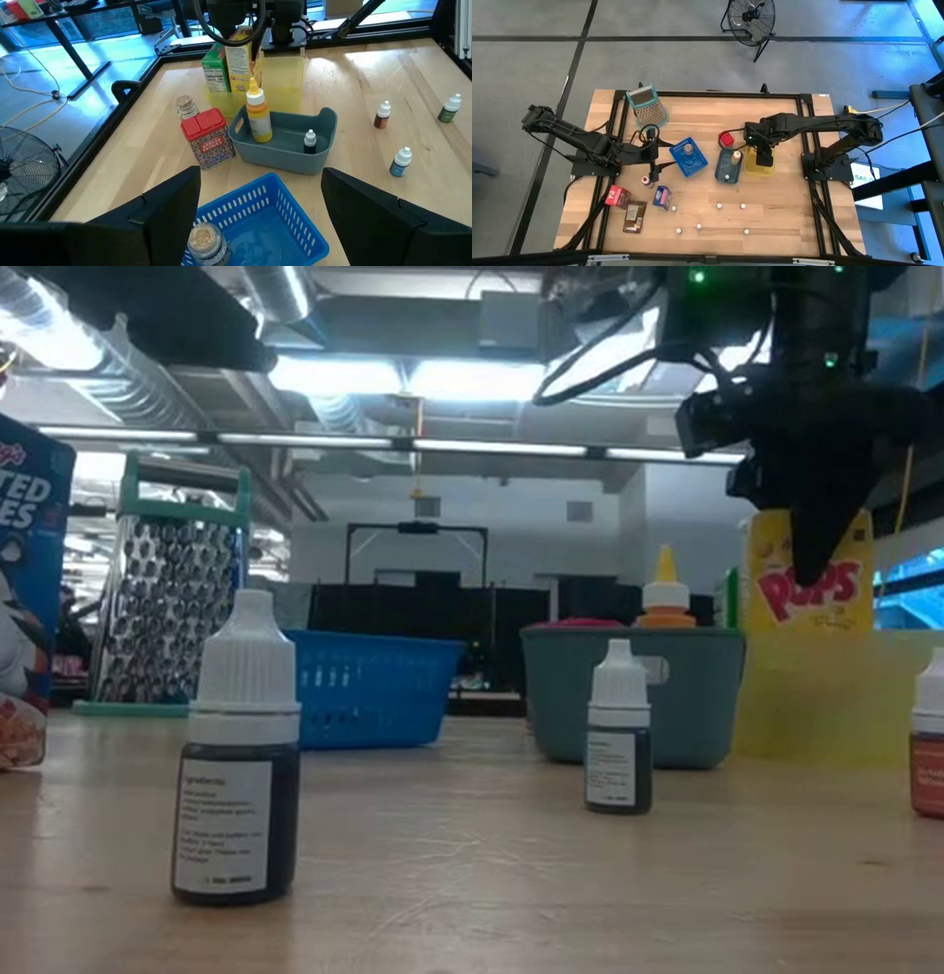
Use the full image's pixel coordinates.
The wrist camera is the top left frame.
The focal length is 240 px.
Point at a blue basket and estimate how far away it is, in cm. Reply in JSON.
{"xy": [273, 221], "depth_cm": 31.5}
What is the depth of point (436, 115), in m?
0.393
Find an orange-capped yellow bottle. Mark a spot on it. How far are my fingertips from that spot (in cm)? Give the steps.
Where the fingertips would meet: pixel (260, 177), depth ≈ 11.0 cm
Orange-capped yellow bottle: pixel (257, 114), depth ≈ 37.6 cm
Forward = object depth - fingertip depth = 37.6 - 11.0 = 26.6 cm
Right of the fingertips ≈ 1.9 cm
Down from the fingertips ≈ -5.1 cm
Distance = √(forward² + right² + down²) = √(26.6² + 1.9² + (-5.1)²) = 27.2 cm
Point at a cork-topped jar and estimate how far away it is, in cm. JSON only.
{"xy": [204, 244], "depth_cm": 25.5}
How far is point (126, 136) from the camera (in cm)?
50.8
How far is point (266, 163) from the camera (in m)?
0.370
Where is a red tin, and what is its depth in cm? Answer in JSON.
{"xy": [208, 138], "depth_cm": 36.2}
